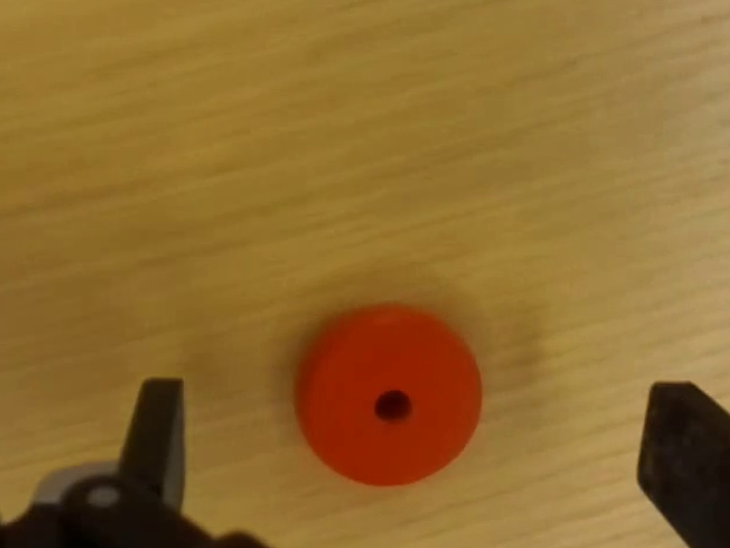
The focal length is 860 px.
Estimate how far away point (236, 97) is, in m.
0.157
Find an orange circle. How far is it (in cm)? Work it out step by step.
Position in the image: (388, 373)
Endpoints: (297, 395), (481, 395)
Apparent size = 481 - 297 = 184 px
Actual size ≈ 3.6 cm
Depth = focal length · actual size / apparent size = 860 · 3.6 / 184 = 16.8 cm
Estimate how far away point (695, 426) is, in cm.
14.1
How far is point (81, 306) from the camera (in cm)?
16.6
